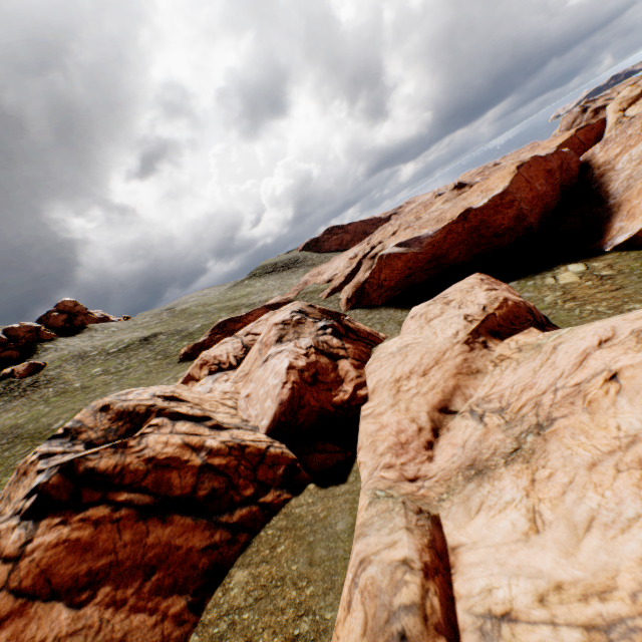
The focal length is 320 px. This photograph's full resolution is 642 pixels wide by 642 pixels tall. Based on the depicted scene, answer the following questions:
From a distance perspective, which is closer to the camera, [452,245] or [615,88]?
[452,245]

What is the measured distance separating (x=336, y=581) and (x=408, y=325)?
60.0ft

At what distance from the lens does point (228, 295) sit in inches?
2746

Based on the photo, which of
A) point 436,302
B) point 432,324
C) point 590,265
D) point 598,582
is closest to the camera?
point 598,582

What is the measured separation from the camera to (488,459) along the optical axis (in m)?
12.6

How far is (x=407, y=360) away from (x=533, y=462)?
9.48 meters

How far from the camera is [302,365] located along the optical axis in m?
20.4

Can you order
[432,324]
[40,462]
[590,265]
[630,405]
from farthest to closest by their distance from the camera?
1. [590,265]
2. [432,324]
3. [40,462]
4. [630,405]

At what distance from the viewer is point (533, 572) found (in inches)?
341

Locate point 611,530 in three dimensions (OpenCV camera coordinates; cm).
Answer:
(747, 538, 826)

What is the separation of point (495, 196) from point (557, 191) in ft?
50.2

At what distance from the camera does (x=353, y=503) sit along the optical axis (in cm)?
1434

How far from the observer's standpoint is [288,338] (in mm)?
24672

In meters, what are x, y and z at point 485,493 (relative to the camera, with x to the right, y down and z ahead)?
(5.93, 6.22, 11.61)

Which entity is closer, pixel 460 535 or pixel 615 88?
pixel 460 535

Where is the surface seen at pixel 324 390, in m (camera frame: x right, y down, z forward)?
(0.22, 4.34, 19.97)

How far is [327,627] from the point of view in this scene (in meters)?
10.3

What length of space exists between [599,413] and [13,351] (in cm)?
7008

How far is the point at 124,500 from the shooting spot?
13641 millimetres

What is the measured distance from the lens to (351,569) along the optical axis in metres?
10.5

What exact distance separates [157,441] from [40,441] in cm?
2193

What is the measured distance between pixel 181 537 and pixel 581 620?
13346mm

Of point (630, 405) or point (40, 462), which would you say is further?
point (40, 462)
